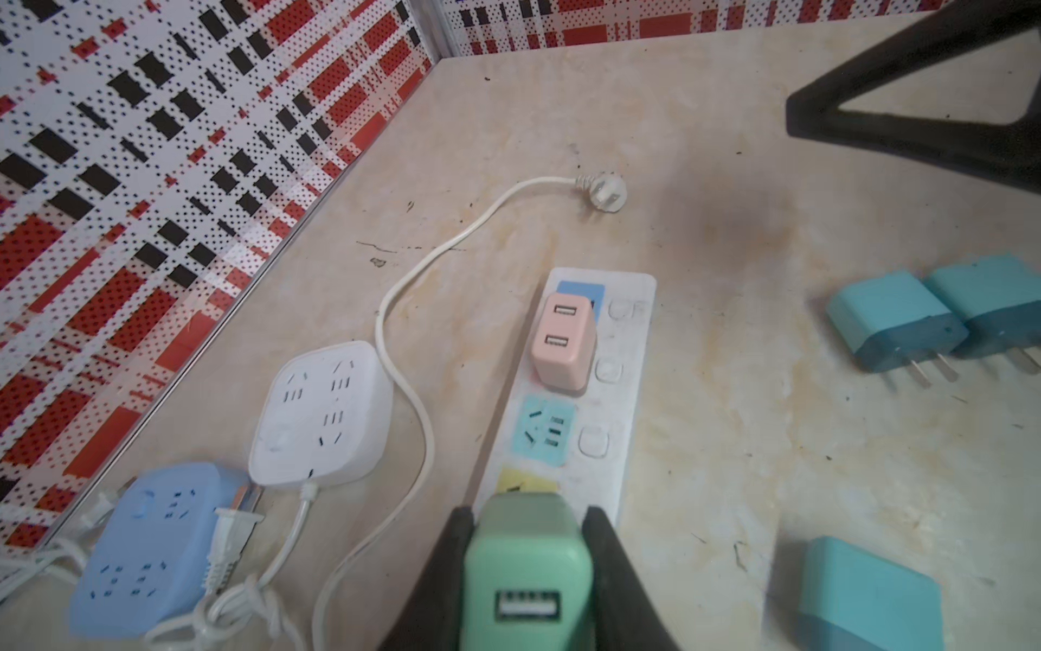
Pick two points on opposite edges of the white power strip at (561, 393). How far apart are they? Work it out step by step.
Physical span ≈ 7.8 cm
Opposite edges: (510, 385), (635, 406)
Apparent span = √((635 − 510)² + (406 − 385)²) = 127 px
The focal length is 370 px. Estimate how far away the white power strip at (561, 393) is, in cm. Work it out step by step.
Distance = focal length × physical span ÷ apparent span = 370 × 7.8 ÷ 127 = 22.7 cm
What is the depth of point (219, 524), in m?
0.247
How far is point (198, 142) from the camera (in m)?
0.405
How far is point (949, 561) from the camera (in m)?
0.168
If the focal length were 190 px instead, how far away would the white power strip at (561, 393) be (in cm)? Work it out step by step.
Distance = focal length × physical span ÷ apparent span = 190 × 7.8 ÷ 127 = 11.7 cm
